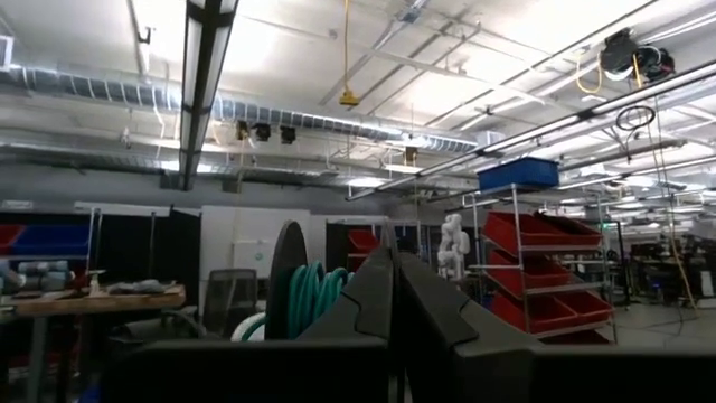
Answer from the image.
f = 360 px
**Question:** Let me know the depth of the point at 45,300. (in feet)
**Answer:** 6.2 feet

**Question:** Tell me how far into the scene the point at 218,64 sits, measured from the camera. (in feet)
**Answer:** 7.0 feet

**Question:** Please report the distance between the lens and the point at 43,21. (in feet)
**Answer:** 9.1 feet

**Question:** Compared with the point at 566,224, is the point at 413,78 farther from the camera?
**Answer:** yes

